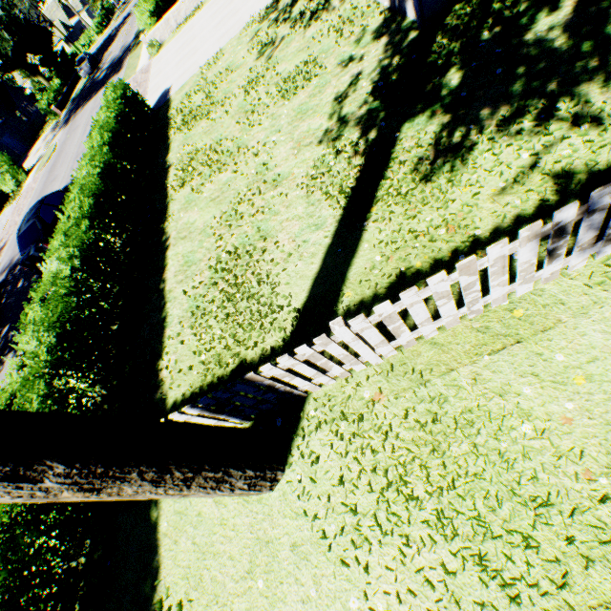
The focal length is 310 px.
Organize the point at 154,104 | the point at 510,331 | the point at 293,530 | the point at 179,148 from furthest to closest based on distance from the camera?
the point at 154,104, the point at 179,148, the point at 293,530, the point at 510,331

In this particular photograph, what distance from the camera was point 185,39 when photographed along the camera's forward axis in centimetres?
1850

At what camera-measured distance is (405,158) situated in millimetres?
5355

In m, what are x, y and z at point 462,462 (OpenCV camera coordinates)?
(1.63, 1.63, 3.17)

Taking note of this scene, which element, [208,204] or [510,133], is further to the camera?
[208,204]

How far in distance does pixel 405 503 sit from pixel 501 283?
8.33ft

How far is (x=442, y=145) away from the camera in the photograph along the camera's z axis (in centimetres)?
502

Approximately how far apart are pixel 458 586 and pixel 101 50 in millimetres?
63929

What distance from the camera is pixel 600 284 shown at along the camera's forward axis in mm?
3211

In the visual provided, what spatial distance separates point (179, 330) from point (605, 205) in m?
6.71

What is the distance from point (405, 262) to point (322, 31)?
9054mm

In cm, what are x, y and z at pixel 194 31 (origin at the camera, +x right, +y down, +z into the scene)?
(-662, -1628, 1819)

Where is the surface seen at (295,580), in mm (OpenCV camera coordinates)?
(-114, 3138, 3480)

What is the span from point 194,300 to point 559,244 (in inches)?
243

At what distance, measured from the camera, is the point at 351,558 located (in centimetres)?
330

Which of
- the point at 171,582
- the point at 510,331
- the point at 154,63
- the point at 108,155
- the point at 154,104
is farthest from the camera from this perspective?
the point at 154,63

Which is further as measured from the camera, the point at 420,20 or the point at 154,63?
the point at 154,63

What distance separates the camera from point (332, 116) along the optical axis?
705 cm

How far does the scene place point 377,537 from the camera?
3.27 m

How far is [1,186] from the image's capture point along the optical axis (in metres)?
27.7

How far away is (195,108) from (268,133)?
6167 mm

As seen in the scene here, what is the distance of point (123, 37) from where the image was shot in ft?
120

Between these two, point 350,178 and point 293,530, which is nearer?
point 293,530
